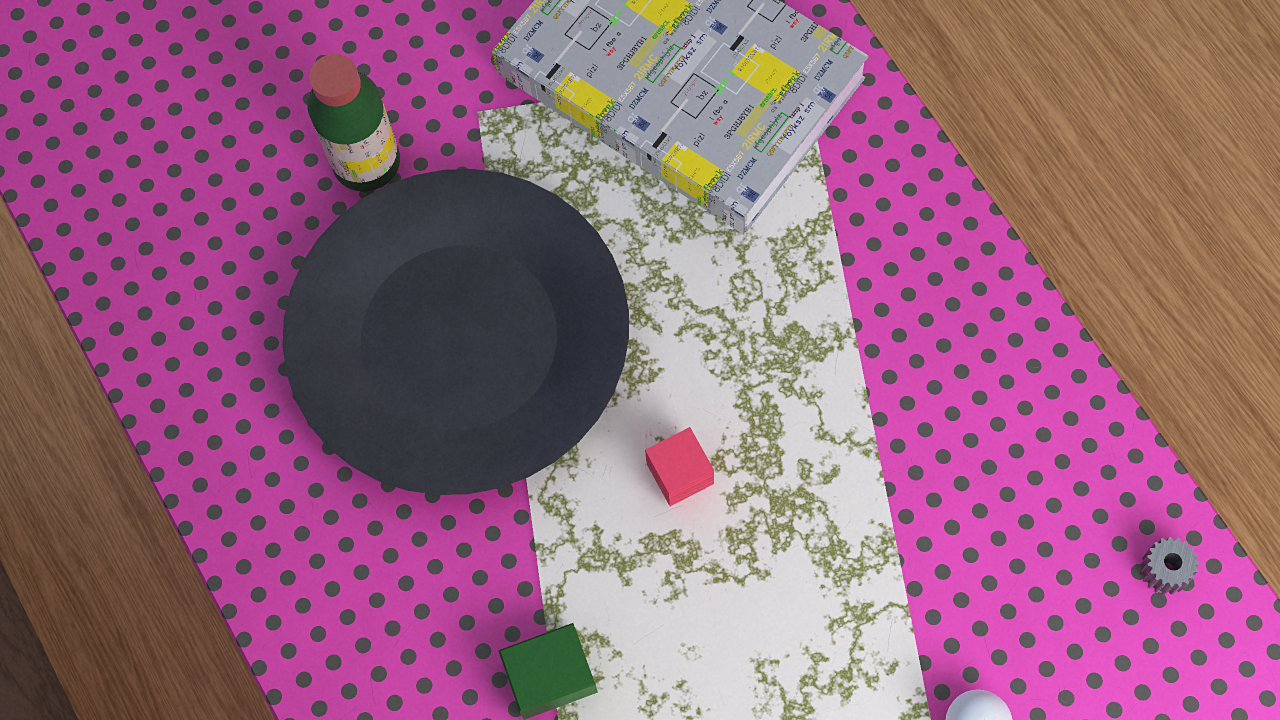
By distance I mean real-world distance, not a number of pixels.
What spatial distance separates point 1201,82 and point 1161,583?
104.3 cm

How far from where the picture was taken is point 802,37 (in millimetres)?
1334

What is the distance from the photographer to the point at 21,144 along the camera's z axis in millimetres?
1363

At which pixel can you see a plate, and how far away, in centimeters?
(455,332), 130.1 centimeters

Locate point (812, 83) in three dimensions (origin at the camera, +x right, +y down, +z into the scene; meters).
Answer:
(0.115, -0.185, 1.322)

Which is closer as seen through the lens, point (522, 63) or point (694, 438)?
point (694, 438)

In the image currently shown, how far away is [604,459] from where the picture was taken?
127.3 cm

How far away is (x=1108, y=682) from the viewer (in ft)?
3.990

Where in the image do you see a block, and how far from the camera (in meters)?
(548,671), 1.198 meters

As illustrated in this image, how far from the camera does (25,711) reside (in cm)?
174.1

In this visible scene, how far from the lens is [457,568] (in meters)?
1.254

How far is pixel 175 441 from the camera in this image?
1.288 metres

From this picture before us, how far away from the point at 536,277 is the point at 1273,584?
0.970 metres

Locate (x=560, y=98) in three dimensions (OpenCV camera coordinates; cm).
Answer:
(-5.3, -17.6, 132.9)

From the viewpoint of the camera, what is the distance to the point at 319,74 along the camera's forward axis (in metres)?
1.235

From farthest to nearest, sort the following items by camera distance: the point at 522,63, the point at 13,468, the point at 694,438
1. the point at 13,468
2. the point at 522,63
3. the point at 694,438

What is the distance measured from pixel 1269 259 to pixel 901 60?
17.28 inches

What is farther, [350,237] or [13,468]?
[13,468]

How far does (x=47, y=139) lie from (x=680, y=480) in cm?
50.6
